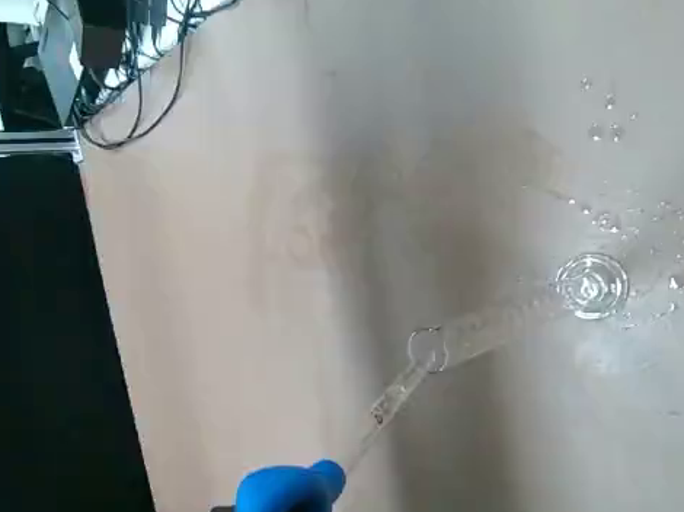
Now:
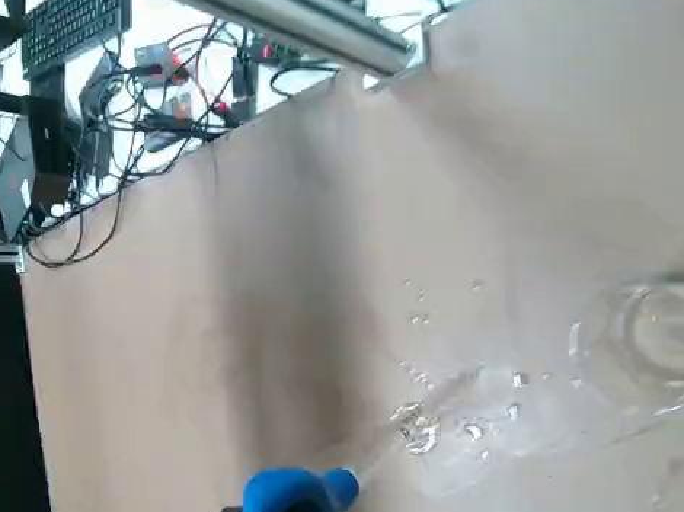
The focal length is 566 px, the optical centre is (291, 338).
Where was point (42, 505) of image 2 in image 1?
[124, 407]
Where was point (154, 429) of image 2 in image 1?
[239, 319]
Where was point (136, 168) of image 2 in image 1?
[199, 5]
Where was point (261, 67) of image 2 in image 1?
out of view
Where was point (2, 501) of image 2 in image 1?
[83, 403]
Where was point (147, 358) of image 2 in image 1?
[227, 238]
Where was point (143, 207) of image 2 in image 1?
[212, 53]
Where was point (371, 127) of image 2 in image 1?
out of view
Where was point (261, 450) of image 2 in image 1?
[371, 331]
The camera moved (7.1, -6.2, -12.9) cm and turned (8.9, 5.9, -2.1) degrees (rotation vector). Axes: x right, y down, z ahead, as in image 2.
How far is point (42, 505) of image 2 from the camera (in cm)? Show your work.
Same point in image 1: (124, 407)
Lens distortion: small
With the camera's turn undone = (124, 407) rotated by (-8.9, -5.9, 2.1) degrees = (47, 495)
Disparity in y = 495 - 505 = -10 px
Pixels from centre = 495 - 338 = 157 px
Depth = (focal length · move down - pixels from centre · move ahead) / disparity = (566 · (-6.2) - 157 · (-12.9)) / (-10) = (-3509.2 - (-2025.3)) / (-10) = -1483.9 / (-10) = 148.4 cm
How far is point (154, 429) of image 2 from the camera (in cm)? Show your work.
Same point in image 1: (239, 319)
Lens distortion: small
With the camera's turn undone = (239, 319) rotated by (-8.9, -5.9, 2.1) degrees = (178, 405)
Disparity in x = 178 - 154 = 24 px
Pixels from centre = 178 - 291 = -113 px
Depth = (focal length · move right - pixels from centre · move ahead) / disparity = (566 · 7.1 - (-113) · (-12.9)) / 24 = (4018.6 - 1457.7) / 24 = 2560.9 / 24 = 106.7 cm
